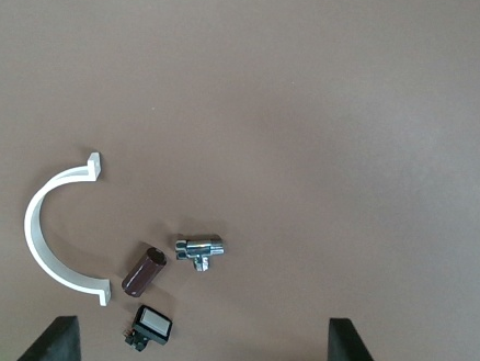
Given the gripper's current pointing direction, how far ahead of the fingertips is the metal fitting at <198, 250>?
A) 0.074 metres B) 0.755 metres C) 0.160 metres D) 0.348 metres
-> D
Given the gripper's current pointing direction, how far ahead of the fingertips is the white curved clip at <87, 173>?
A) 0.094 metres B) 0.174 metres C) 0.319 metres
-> C
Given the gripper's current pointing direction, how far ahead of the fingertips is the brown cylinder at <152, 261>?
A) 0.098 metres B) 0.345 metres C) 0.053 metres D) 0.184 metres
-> B
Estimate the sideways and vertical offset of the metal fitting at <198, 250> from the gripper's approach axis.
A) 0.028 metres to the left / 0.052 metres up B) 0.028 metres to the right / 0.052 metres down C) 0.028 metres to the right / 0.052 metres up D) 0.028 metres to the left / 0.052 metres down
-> D
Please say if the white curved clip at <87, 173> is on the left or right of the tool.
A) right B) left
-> B
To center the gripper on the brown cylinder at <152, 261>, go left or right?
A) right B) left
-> B
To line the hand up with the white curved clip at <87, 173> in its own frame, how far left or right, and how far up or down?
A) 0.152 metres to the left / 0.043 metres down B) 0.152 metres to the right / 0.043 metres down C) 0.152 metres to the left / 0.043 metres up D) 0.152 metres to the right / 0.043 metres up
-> C
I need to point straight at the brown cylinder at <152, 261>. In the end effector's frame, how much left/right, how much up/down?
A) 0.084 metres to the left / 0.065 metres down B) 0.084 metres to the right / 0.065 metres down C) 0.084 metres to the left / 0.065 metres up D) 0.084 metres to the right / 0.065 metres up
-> A
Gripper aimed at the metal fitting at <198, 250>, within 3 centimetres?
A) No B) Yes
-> A
